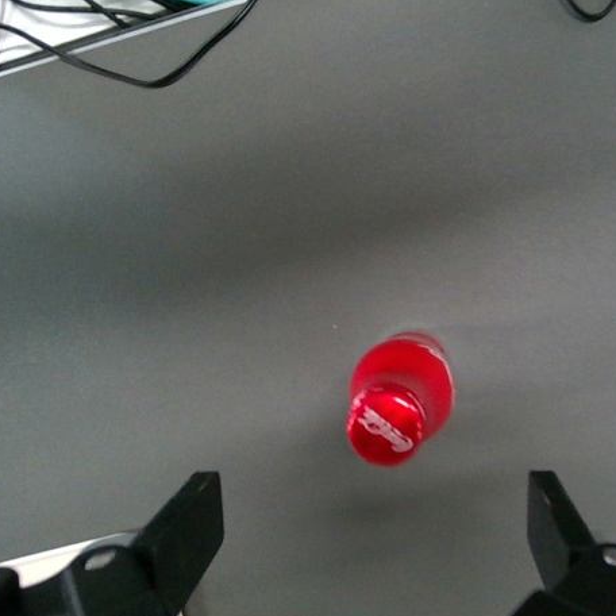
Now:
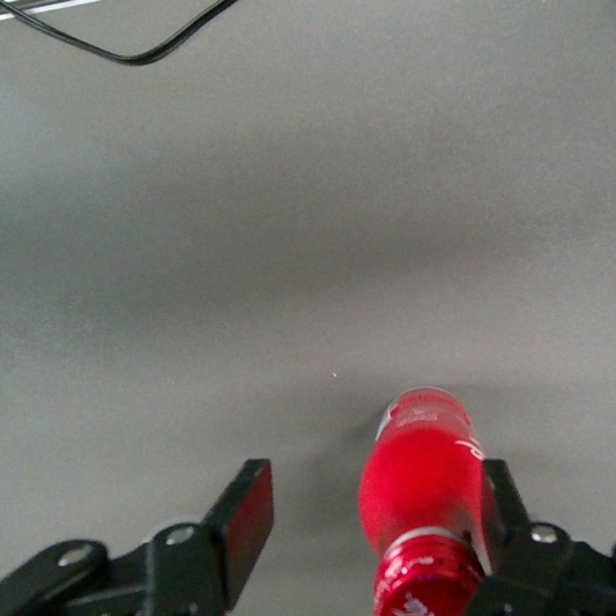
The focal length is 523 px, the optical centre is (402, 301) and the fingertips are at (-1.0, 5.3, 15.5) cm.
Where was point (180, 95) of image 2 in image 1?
[194, 108]
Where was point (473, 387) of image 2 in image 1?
[450, 328]
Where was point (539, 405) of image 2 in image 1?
[506, 339]
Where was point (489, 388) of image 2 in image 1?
[463, 328]
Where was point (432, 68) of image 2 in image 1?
[397, 68]
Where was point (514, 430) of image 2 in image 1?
[486, 361]
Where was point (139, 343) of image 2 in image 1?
[170, 315]
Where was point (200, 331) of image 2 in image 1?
[220, 300]
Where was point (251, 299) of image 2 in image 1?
[261, 270]
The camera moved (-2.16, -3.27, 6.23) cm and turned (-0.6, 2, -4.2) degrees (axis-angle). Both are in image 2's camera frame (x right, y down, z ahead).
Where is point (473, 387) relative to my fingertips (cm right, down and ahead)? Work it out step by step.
Same point in image 1: (450, 328)
Lens distortion: small
With the camera's turn undone = (450, 328) rotated by (0.6, -2, 4.2) degrees = (430, 325)
Disparity in y = 325 − 387 = -62 px
Pixels from centre = 325 − 301 = 24 px
Depth = (focal length × move down − pixels from centre × move ahead) / disparity = (523 × (-3.27) − 24 × 6.23) / (-62) = (-1710.21 − 149.52) / (-62) = -1859.73 / (-62) = 30.0 cm
Right of the camera = (x − centre x) × depth / focal length = (473 − 402) × 30.0 / 523 = 4.1 cm
Down from the camera = (y − centre y) × depth / focal length = (387 − 301) × 30.0 / 523 = 4.9 cm
Offset = (right, down, depth) − fingertips = (4.1, 4.9, 30.0) − (-1.0, 5.3, 15.5) = (5.1, -0.4, 14.5) cm
Between the fingers? no
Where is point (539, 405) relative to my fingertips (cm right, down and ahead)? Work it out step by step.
Same point in image 1: (506, 339)
Lens distortion: small
With the camera's turn undone = (506, 339) rotated by (0.6, -2, 4.2) degrees = (484, 340)
Disparity in y = 340 − 405 = -65 px
Pixels from centre = 340 − 301 = 39 px
Depth = (focal length × move down − pixels from centre × move ahead) / disparity = (523 × (-3.27) − 39 × 6.23) / (-65) = (-1710.21 − 242.97) / (-65) = -1953.18 / (-65) = 30.0 cm
Right of the camera = (x − centre x) × depth / focal length = (539 − 402) × 30.0 / 523 = 7.9 cm
Down from the camera = (y − centre y) × depth / focal length = (405 − 301) × 30.0 / 523 = 6.0 cm
Offset = (right, down, depth) − fingertips = (7.9, 6.0, 30.0) − (-1.0, 5.3, 15.5) = (8.9, 0.7, 14.5) cm
Between the fingers? no
